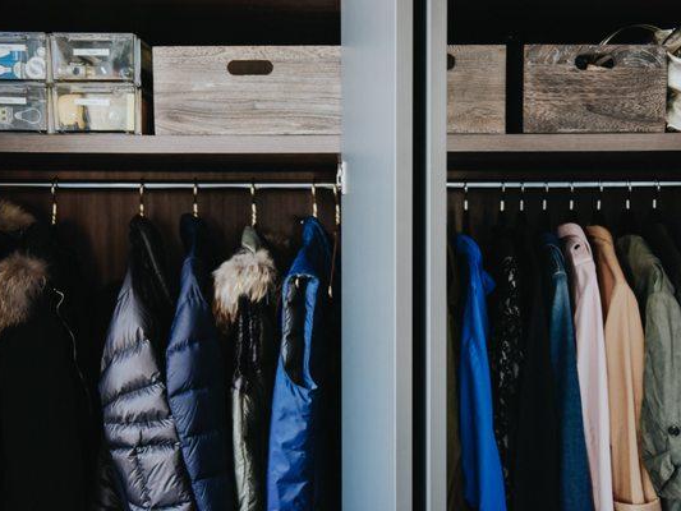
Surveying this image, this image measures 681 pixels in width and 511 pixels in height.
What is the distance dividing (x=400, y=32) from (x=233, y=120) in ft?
2.31

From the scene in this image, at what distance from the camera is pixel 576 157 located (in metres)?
1.23

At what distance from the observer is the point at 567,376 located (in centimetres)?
105

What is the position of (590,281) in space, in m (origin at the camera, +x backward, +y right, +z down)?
(-1.09, 0.49, 0.05)

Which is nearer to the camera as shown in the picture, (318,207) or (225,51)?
(225,51)

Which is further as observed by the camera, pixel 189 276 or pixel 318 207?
pixel 318 207

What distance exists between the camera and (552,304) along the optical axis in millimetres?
1075

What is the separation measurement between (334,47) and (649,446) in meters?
1.02

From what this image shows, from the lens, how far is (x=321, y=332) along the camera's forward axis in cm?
116

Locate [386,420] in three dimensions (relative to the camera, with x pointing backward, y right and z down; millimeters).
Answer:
(-568, 47, 169)

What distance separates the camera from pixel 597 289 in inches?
42.9

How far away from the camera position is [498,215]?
55.6 inches

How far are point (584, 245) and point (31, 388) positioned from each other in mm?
1134

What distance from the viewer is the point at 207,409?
3.59 feet

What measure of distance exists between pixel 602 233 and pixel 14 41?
1.30 meters

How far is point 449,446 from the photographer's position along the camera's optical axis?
104cm

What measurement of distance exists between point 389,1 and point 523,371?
0.74 m

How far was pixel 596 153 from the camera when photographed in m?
1.16

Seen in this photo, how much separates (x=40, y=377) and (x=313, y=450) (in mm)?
556

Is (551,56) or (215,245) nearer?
(551,56)

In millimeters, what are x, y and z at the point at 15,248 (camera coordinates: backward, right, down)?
(-1205, -694, -15)
